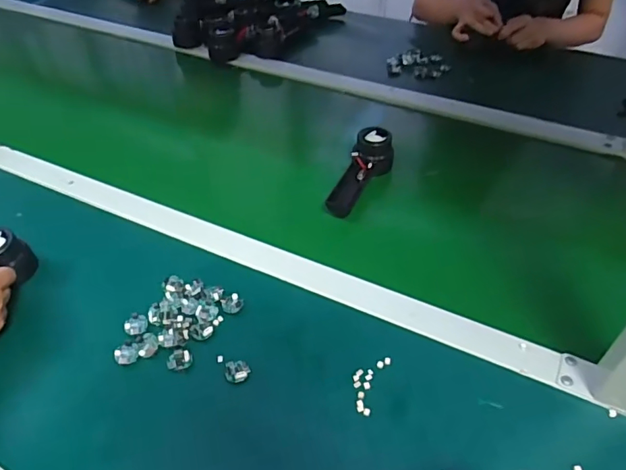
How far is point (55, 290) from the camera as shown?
57.2 centimetres

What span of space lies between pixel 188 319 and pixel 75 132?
4.985 feet

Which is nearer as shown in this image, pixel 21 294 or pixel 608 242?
pixel 21 294

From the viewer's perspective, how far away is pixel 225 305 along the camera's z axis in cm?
54.2

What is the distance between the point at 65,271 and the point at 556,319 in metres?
1.025

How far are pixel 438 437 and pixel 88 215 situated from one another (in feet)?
1.653

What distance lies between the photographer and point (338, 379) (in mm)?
484

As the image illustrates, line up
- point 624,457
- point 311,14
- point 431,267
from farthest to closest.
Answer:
point 431,267
point 311,14
point 624,457

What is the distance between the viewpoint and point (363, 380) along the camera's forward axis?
1.581 ft

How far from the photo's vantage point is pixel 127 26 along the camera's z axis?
1.158 metres

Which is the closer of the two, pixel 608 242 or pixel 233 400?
pixel 233 400

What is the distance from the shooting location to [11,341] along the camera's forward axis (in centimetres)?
52.8

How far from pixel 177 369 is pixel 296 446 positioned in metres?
0.140

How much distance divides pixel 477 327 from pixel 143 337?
0.346 m

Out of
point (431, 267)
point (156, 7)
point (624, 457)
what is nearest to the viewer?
point (624, 457)

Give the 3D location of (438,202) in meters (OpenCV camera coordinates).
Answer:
(0.343, -0.088, 1.381)

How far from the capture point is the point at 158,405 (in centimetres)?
47.3

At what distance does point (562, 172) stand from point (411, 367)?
2.216ft

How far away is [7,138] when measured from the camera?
1632mm

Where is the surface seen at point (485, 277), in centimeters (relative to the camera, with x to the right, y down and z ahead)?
(45.4, 11.2, 133.2)

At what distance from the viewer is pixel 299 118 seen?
1926 mm

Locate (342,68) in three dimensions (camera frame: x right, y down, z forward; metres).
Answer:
(0.067, -0.380, 1.165)
